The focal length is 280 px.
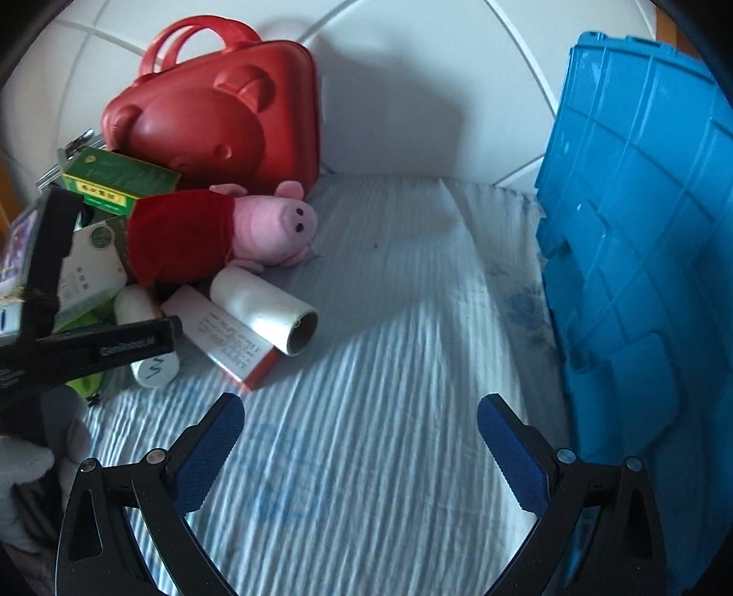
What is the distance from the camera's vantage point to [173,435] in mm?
183

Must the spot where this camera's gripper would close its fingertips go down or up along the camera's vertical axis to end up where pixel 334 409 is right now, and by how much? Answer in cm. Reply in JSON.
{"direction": "down", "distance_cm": 3.8}

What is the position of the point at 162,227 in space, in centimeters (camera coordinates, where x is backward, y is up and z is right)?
(-19.4, 7.5, -17.3)

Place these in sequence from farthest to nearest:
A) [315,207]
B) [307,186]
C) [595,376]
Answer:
[315,207]
[307,186]
[595,376]

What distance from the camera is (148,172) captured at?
0.218m

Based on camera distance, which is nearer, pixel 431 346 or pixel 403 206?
pixel 431 346

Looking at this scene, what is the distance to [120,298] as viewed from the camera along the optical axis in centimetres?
20.4

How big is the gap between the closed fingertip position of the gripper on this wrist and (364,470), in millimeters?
93

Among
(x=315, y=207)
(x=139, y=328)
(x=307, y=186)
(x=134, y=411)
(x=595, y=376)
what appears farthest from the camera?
(x=315, y=207)

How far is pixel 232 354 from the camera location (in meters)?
0.210

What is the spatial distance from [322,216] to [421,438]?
0.293 meters

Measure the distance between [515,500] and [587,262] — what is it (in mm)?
184

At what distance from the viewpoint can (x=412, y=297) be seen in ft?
0.915

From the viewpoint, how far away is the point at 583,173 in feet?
0.479

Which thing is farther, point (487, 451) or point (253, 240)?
point (253, 240)

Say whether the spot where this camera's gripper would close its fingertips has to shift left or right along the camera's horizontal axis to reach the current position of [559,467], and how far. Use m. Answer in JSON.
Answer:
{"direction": "right", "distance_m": 0.058}

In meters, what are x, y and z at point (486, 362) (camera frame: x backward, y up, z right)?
(-0.230, -0.044, 0.111)

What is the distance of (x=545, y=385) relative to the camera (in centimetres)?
21.9

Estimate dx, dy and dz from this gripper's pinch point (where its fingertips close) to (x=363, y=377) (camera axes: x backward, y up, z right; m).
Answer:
(-0.098, -0.015, 0.000)

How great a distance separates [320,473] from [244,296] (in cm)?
15.3

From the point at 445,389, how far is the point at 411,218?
0.236 meters

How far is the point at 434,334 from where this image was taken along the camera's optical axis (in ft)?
0.832

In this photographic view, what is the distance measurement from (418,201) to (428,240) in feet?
0.314

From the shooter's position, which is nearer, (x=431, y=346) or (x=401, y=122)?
(x=431, y=346)

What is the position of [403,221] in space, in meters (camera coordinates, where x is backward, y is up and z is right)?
(-0.358, 0.122, 0.055)

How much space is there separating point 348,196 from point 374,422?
31.7 cm

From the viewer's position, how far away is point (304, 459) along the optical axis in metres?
0.185
